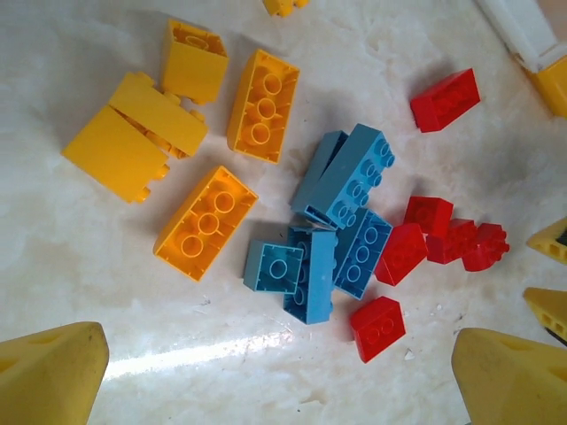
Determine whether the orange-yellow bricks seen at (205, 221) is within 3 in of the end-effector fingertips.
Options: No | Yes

No

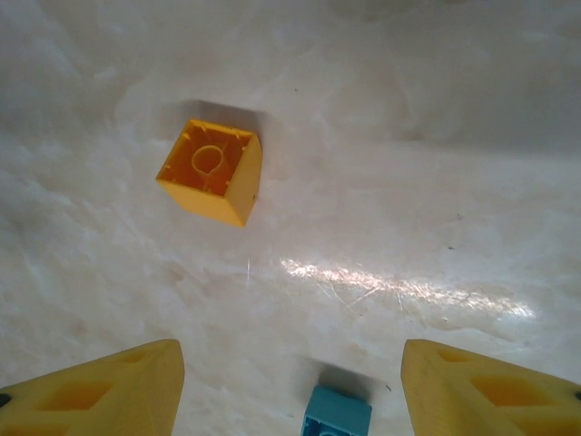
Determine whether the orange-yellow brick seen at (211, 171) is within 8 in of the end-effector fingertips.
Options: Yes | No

Yes

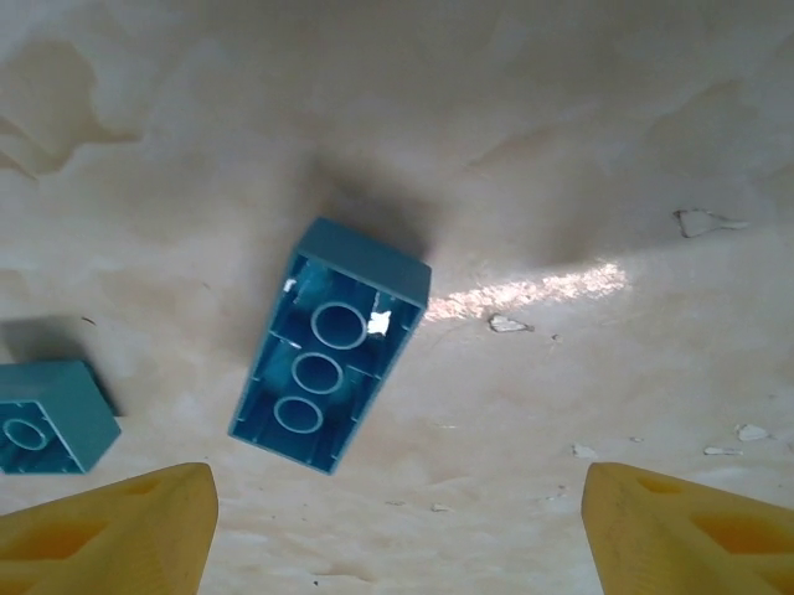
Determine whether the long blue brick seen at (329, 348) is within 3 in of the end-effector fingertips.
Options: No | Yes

Yes

